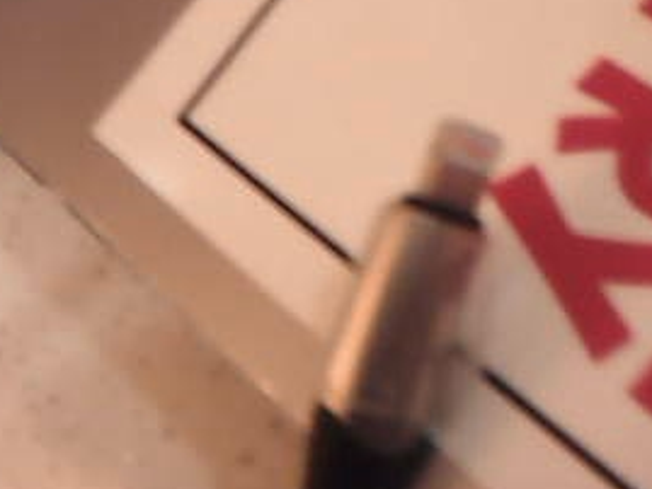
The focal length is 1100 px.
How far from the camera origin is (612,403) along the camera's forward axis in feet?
0.289

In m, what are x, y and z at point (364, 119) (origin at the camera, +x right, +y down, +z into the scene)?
(0.004, -0.012, 0.106)

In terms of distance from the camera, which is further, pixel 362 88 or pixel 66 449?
pixel 66 449

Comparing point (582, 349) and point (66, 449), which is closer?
point (582, 349)

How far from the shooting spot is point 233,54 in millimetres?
115

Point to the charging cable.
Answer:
(374, 376)

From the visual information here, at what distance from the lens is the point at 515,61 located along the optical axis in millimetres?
101

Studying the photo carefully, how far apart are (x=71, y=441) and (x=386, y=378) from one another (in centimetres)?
6.1

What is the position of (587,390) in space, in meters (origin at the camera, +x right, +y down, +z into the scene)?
(0.021, 0.012, 0.089)

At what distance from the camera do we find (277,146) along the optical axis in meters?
0.109

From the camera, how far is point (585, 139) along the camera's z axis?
0.313 ft

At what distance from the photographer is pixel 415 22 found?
0.107 meters

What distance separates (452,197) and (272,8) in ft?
0.112

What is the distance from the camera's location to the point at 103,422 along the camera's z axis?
5.27 inches

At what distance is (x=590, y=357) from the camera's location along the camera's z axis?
9.0 cm

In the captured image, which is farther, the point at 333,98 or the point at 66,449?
the point at 66,449
